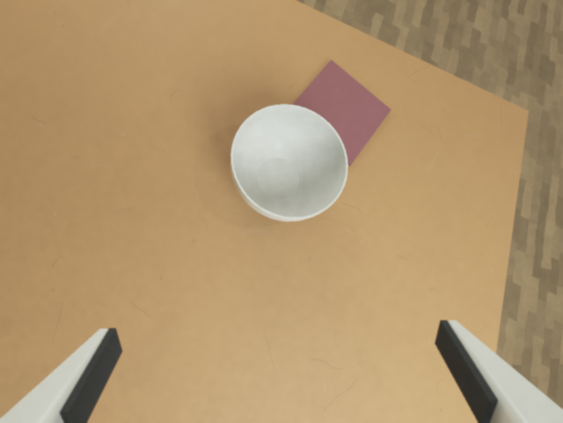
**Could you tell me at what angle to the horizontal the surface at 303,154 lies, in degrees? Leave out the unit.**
42

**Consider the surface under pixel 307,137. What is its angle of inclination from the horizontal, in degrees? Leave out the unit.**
61

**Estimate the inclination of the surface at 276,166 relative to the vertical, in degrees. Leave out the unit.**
90

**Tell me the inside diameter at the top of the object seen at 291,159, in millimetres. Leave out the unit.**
84

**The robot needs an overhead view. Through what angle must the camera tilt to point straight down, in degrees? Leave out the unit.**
17

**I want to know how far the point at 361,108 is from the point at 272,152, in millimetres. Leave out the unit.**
100

